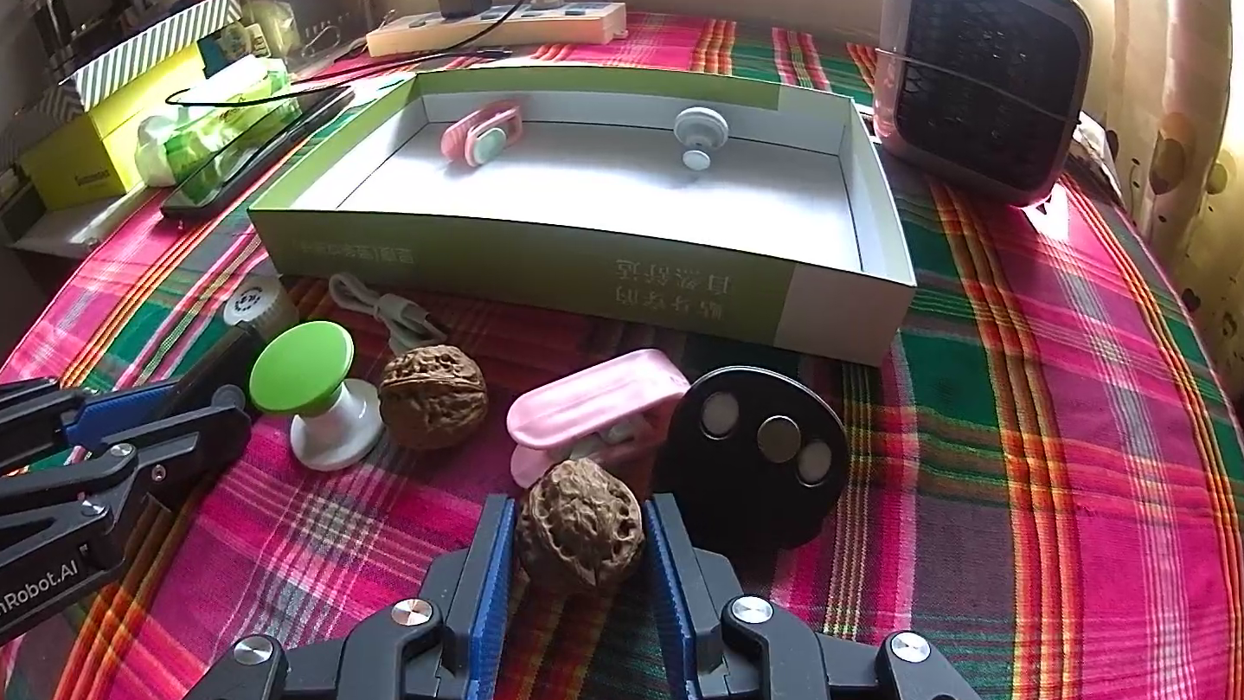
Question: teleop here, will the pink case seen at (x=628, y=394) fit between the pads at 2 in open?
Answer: yes

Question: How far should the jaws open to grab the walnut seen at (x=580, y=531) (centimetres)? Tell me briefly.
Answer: Edge to edge, the walnut seen at (x=580, y=531) spans 2.7 cm.

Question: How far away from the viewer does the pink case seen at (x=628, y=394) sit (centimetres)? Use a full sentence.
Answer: From the lens, the pink case seen at (x=628, y=394) is about 12.8 cm away.

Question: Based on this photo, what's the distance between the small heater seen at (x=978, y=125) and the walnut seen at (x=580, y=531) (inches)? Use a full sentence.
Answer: Measured point to point, the small heater seen at (x=978, y=125) and the walnut seen at (x=580, y=531) are 10.6 in apart.

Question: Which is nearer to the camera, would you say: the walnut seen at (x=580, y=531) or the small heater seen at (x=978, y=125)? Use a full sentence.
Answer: Between the walnut seen at (x=580, y=531) and the small heater seen at (x=978, y=125), the one closer to the camera is the walnut.

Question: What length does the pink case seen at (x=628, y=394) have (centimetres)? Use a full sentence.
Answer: At its longest, the pink case seen at (x=628, y=394) measures roughly 4.6 cm.

